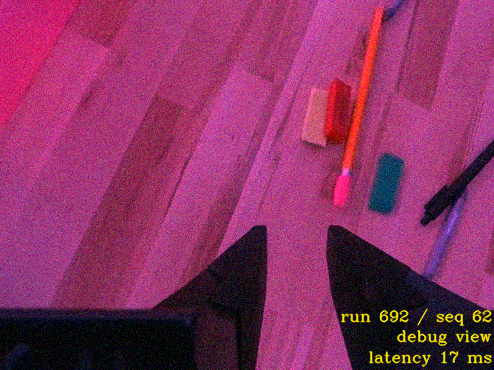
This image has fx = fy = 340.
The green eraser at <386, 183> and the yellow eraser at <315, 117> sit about 8 cm from each other.
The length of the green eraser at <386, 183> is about 5 cm.
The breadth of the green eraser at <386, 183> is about 2 cm.
